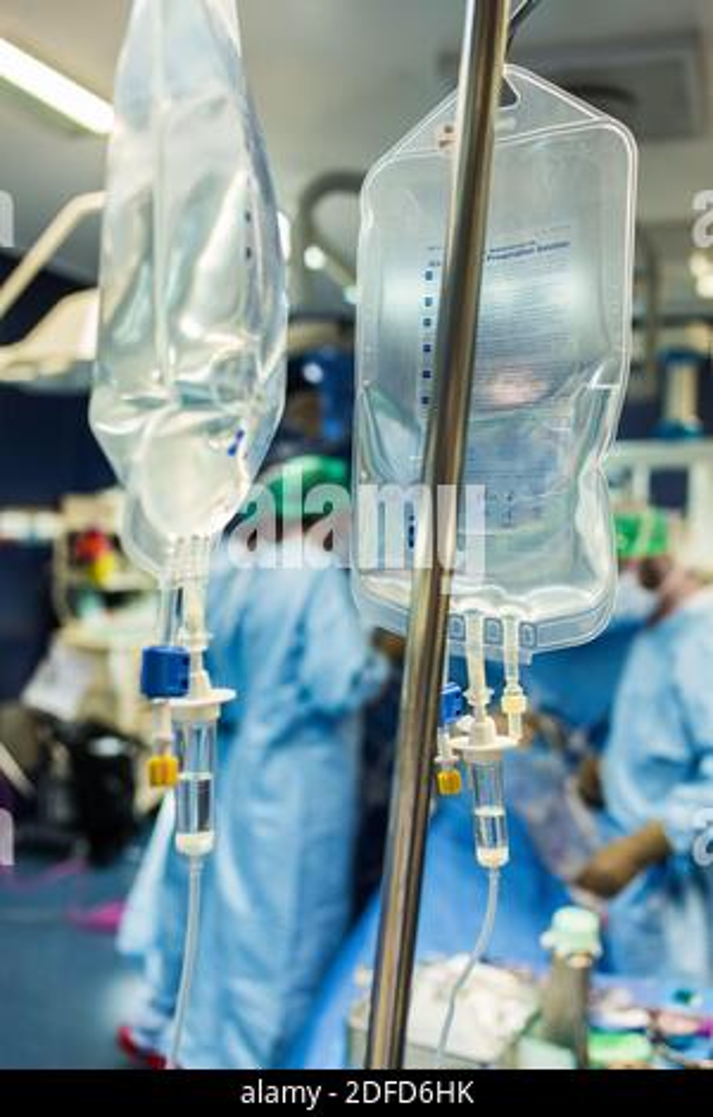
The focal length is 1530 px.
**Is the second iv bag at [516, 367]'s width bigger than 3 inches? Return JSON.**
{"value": true}

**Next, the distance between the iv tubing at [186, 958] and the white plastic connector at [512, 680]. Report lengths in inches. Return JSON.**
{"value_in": 9}

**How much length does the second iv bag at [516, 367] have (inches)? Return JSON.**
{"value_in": 12}

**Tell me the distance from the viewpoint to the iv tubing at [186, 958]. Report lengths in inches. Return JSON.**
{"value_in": 32}

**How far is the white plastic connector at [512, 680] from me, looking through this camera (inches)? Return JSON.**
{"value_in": 32}

